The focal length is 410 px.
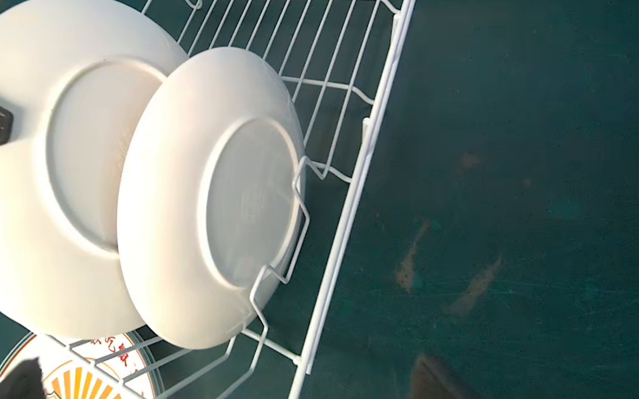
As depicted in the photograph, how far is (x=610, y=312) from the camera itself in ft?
1.087

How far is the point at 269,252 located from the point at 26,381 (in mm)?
177

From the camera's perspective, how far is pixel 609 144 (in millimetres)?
369

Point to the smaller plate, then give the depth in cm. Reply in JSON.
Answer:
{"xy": [201, 201], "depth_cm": 20.8}

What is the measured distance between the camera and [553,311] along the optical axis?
0.335 meters

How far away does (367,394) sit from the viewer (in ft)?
1.091

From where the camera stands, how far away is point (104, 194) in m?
0.209

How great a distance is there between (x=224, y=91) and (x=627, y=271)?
292 mm

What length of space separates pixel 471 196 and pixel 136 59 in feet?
0.920

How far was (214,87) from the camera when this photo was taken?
220 mm

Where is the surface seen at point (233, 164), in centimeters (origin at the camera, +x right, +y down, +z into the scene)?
(-4.9, -1.9, 22.5)

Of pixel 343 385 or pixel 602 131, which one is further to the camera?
pixel 602 131

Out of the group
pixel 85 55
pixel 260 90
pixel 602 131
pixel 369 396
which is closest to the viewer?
pixel 85 55

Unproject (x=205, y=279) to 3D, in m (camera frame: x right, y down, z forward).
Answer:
(-0.063, 0.040, 0.220)

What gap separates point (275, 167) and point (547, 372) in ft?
0.714

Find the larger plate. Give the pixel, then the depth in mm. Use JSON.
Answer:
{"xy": [23, 163], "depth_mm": 175}

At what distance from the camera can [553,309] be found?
1.104ft

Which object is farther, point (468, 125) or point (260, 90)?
point (468, 125)

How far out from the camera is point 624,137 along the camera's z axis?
0.369 meters
